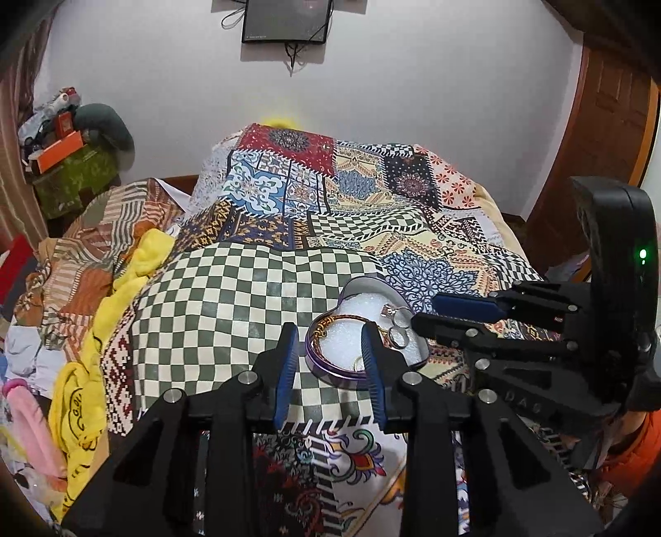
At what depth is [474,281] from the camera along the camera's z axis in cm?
27.1

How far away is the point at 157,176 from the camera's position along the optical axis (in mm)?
1220

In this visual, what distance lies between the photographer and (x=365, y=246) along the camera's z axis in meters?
0.34

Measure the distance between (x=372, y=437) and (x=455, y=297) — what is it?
12.1 centimetres

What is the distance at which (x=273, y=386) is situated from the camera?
0.256 ft

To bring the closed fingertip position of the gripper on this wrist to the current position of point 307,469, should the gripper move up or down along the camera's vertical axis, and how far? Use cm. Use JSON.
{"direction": "down", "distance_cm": 10.5}

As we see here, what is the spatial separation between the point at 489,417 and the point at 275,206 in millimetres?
428

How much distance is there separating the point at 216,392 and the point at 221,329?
0.13 metres

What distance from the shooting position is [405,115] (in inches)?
47.55

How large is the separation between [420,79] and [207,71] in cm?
112.5

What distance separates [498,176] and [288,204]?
1.81 m

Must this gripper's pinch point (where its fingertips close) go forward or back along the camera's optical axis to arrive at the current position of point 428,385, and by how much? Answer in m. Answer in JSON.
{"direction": "back", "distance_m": 0.059}

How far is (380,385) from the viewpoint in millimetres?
76

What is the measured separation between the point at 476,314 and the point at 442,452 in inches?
5.25

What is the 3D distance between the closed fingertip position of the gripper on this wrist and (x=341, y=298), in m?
0.09

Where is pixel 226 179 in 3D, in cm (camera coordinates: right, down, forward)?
(-18.3, -15.1, 39.8)

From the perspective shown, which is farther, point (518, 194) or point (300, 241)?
point (518, 194)

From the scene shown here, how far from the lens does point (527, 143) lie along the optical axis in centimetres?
131.1

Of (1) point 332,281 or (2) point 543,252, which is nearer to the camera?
(1) point 332,281

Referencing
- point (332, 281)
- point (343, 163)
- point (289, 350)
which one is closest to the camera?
point (289, 350)

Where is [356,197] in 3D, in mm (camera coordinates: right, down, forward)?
(58, -154, 556)

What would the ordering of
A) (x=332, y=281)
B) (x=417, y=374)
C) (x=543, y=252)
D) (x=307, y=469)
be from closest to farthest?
(x=417, y=374) → (x=307, y=469) → (x=332, y=281) → (x=543, y=252)

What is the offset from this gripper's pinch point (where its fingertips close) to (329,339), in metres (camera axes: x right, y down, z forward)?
(-0.001, 0.025, 0.072)

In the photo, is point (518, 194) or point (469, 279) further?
point (518, 194)

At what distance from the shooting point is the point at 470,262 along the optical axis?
30.0cm

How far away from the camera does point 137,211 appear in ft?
2.13

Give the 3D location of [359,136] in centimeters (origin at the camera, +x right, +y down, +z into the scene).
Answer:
(15.7, -72.5, 128.9)
